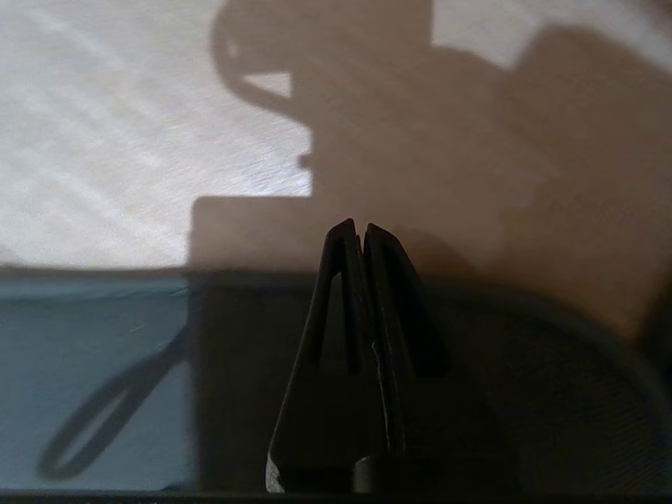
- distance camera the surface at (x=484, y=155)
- 136 mm
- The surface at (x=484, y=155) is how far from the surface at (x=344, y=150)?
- 42 mm
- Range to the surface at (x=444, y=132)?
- 133 mm
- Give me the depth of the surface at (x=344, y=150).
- 134 mm
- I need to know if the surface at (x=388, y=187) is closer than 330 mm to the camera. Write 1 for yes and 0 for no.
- 1
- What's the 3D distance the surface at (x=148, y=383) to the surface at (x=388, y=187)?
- 101 mm
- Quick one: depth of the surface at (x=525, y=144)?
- 135 mm
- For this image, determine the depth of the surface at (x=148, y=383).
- 148 mm
